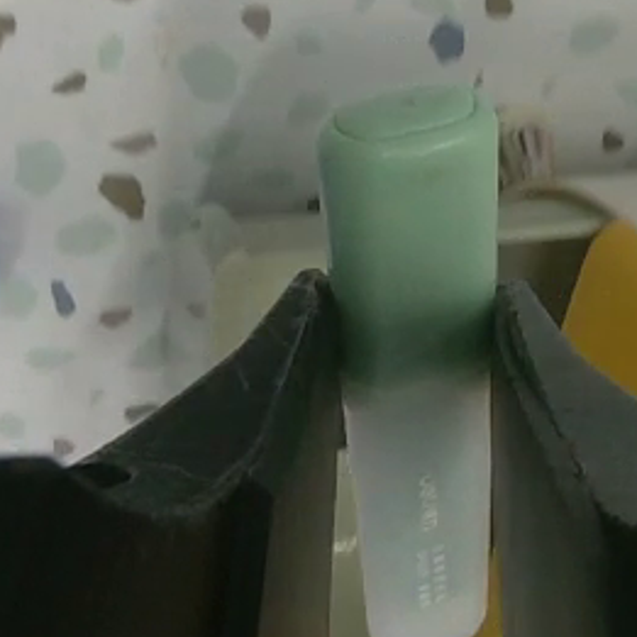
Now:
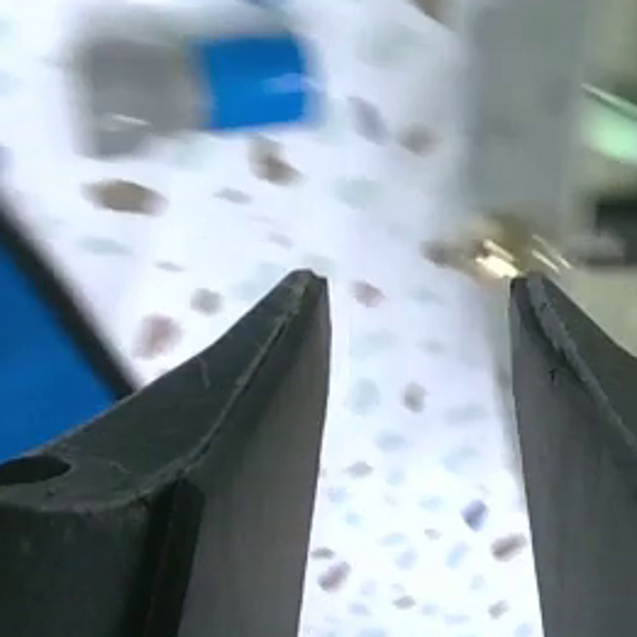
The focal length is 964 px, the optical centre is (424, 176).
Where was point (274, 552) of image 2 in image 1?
on the gripper
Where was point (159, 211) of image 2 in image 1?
out of view
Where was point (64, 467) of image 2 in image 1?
on the gripper
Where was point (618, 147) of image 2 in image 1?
hidden
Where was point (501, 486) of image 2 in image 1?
hidden
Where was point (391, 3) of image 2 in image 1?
[88, 200]
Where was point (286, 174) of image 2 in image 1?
out of view
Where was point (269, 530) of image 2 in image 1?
on the gripper
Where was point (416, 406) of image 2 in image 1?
hidden
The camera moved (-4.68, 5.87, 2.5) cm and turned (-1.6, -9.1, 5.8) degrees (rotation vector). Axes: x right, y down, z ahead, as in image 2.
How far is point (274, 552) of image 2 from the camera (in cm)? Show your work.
In image 1: it moves with the camera, so can't triangulate
Depth by eye ~ 10.1 cm
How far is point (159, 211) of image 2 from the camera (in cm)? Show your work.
In image 1: out of view, so can't triangulate
Depth by eye ~ 30.9 cm
